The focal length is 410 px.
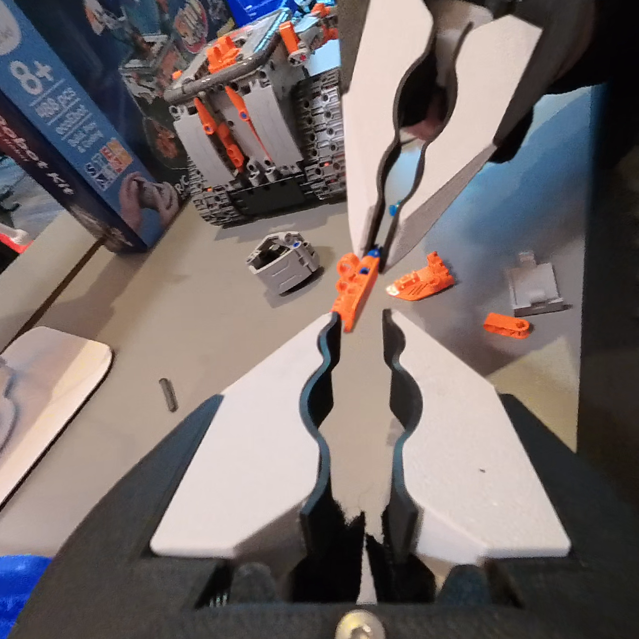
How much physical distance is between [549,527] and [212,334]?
28.6cm

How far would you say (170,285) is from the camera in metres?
0.391

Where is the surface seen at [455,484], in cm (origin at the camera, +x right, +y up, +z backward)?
(2.5, -3.0, -6.8)

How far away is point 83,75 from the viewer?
0.397m

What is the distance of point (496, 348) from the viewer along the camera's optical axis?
20.6 cm

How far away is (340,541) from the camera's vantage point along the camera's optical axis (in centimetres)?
17.4

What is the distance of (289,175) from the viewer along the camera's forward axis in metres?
0.352

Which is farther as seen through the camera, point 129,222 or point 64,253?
point 64,253

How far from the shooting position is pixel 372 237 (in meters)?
0.172

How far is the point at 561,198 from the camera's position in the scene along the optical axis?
253 millimetres

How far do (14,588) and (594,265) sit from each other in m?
0.268

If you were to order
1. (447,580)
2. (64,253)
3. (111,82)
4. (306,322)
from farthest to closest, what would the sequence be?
(64,253) > (111,82) > (306,322) > (447,580)

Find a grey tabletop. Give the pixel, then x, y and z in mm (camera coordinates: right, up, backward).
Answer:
(194, 324), at (-96, -7, -338)

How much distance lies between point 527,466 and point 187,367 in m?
0.273

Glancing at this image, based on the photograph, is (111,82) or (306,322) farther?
(111,82)

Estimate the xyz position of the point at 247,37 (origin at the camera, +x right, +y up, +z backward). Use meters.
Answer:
(-0.050, 0.209, -0.336)

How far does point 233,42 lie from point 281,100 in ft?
0.240

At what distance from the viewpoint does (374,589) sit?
158mm
